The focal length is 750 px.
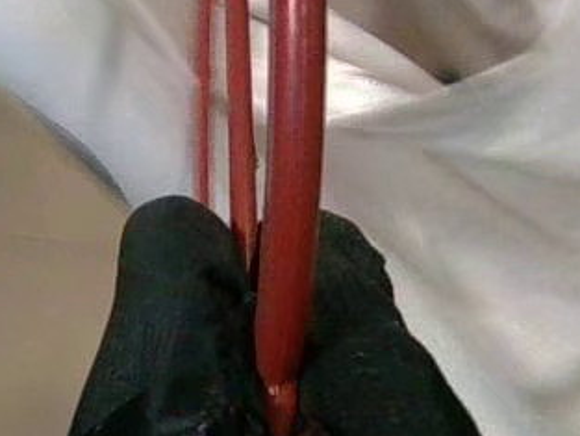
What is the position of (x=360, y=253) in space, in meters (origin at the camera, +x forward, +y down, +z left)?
(0.084, 0.004, -0.007)

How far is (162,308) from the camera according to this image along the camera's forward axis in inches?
2.61

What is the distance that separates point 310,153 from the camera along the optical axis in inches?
2.45

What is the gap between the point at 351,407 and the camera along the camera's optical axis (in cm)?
6.3

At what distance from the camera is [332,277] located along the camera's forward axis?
0.08m

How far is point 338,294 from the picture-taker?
75mm

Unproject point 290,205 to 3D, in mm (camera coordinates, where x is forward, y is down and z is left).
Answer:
(64, -1, 0)

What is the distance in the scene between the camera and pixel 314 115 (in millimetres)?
61

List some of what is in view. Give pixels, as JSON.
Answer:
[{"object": "red wire hanger", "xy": [284, 6]}]

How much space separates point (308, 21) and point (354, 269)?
3.0 centimetres

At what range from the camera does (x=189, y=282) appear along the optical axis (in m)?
0.07

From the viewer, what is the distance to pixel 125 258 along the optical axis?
0.08 m
